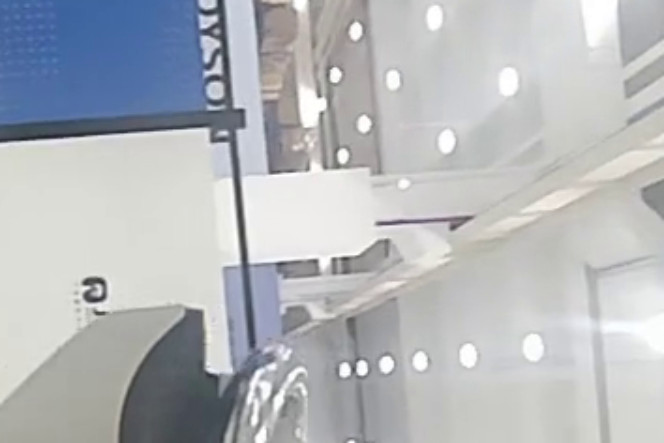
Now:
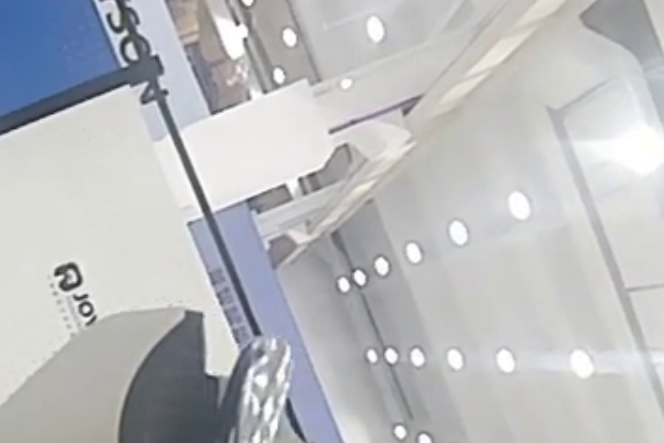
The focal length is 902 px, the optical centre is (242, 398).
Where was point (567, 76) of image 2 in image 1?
[612, 241]
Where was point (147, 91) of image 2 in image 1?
[221, 135]
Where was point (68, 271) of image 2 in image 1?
[95, 284]
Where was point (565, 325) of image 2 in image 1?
out of view
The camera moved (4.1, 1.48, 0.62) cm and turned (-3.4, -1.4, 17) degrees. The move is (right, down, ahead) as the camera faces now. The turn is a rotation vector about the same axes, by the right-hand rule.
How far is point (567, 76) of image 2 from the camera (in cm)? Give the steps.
Same point in image 1: (612, 241)
Lens distortion: small
Without the rotation = (612, 241) rotated by (3.4, 1.4, -17) degrees = (572, 76)
Disparity in x = 572 - 567 = 5 px, too small to triangulate
Depth by eye ~ 526.5 cm
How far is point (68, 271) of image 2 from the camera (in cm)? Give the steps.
Same point in image 1: (95, 284)
Lens distortion: small
Without the rotation = (95, 284) rotated by (3.4, 1.4, -17) degrees = (81, 276)
Disparity in x = 81 - 68 = 13 px
Pixels from centre = 81 - 242 = -161 px
Depth = (focal length * move right - pixels from centre * move ahead) / disparity = (902 * 4.1 - (-161) * 0.62) / 13 = (3698.2 - (-99.82)) / 13 = 3798.02 / 13 = 292.2 cm
